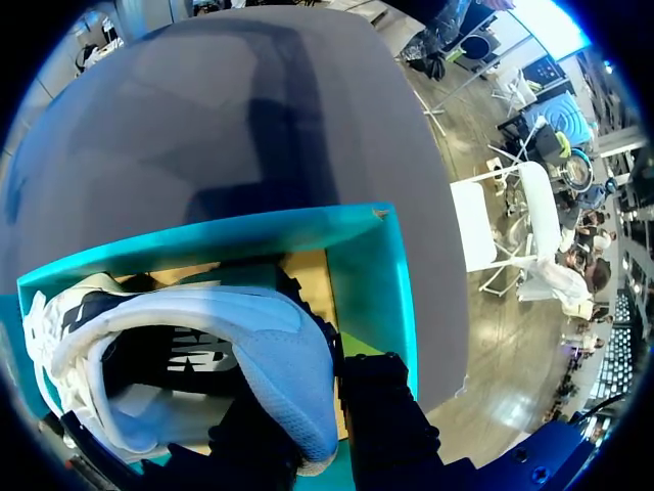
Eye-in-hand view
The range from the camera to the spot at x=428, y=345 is 11.0 inches.
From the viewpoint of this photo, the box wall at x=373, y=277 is 5.6 inches away.
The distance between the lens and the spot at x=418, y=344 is 10.8 inches.
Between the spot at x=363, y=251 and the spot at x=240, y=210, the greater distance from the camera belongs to the spot at x=240, y=210.
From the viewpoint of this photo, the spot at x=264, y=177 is 9.4 inches away.
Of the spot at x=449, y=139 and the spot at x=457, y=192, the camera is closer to the spot at x=457, y=192.
